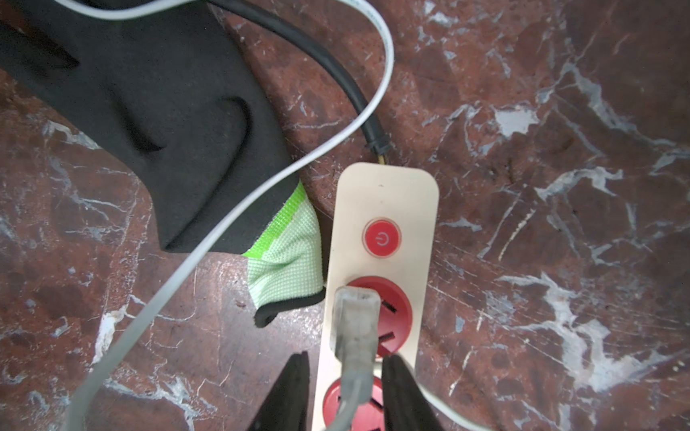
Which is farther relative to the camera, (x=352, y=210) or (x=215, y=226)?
(x=215, y=226)

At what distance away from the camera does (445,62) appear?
141mm

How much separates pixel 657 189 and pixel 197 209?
23.8 centimetres

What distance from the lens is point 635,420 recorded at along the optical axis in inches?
6.01

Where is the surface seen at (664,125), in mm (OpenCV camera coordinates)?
(160, -42, 136)

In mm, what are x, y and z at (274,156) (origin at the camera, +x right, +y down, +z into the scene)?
(-36, -28, 138)

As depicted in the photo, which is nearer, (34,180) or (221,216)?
(221,216)

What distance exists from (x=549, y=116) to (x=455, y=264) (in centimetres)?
8.6

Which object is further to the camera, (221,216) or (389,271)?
(221,216)

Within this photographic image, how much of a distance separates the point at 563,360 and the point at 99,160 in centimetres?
28.9

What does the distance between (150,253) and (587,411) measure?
0.267 m

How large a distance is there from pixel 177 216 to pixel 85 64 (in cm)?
8.6

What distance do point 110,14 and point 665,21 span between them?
272 millimetres

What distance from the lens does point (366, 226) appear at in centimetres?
12.3

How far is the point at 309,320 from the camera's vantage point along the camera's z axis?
16.0 centimetres

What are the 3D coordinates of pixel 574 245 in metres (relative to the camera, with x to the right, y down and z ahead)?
(0.122, 0.015, 0.146)

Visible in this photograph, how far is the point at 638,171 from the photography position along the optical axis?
13.9cm

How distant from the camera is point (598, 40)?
0.441 ft

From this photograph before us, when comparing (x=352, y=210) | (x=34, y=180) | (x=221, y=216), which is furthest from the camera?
(x=34, y=180)

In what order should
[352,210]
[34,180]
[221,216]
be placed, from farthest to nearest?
[34,180] > [221,216] > [352,210]

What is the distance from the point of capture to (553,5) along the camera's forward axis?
0.134 m

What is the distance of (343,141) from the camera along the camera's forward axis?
0.487 feet

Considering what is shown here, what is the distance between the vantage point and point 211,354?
0.554 ft
